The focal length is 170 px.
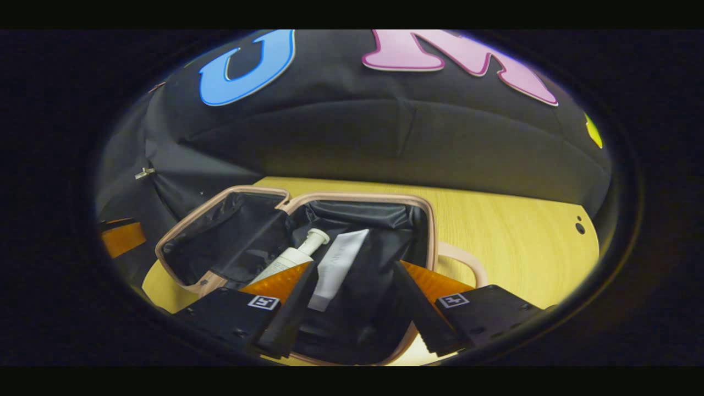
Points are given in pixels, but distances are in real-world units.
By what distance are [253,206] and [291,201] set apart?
8.8 centimetres

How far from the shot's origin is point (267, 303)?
0.065 meters

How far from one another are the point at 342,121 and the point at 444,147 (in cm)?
19.5

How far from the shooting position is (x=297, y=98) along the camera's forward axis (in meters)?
0.214

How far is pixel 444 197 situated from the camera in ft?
1.104

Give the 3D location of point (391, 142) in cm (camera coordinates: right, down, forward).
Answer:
(7.4, -14.7, 28.1)

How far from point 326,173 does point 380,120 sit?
0.801 ft

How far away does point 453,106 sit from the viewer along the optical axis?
0.165 m

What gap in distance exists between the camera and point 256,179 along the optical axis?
47.5 cm

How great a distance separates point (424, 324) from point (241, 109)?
481mm

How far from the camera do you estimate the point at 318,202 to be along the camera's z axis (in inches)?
10.74

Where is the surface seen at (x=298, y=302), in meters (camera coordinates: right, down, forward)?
(-0.033, 0.064, 0.084)

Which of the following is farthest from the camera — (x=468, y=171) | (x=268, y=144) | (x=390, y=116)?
(x=268, y=144)

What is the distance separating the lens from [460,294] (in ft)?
0.224

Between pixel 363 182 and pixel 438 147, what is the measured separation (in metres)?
0.242

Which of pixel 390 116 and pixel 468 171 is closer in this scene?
pixel 390 116

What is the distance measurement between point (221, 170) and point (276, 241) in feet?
1.281

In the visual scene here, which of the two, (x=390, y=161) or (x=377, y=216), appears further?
(x=390, y=161)

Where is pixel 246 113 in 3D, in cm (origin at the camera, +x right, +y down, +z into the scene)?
(-24.5, -25.6, 24.6)

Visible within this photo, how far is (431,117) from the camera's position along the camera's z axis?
201mm

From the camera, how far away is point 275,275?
112 millimetres

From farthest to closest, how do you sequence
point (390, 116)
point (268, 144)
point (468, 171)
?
1. point (268, 144)
2. point (468, 171)
3. point (390, 116)

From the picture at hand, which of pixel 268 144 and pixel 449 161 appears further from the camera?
pixel 268 144
